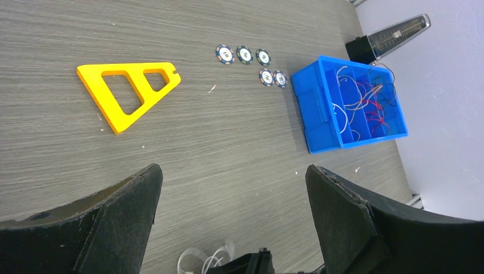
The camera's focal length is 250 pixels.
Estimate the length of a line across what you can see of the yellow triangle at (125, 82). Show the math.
Real span: about 10.8 cm
Opposite edges: (95, 102), (159, 62)
Span in the image = sqrt((159 - 95)^2 + (102 - 62)^2) = 75 px
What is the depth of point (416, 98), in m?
0.809
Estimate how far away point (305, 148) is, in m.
0.547
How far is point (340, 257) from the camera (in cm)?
10.1
